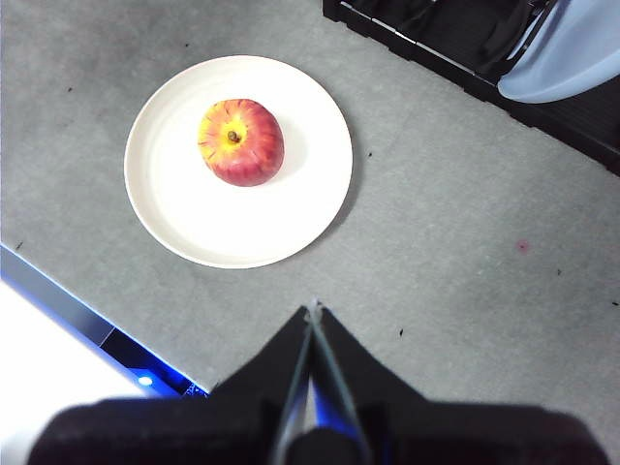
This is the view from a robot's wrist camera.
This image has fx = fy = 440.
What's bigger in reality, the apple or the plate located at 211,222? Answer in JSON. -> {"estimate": "plate"}
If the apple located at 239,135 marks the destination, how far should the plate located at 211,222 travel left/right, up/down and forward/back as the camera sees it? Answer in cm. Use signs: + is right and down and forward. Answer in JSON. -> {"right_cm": 3.2, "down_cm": -7.0, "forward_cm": -3.7}
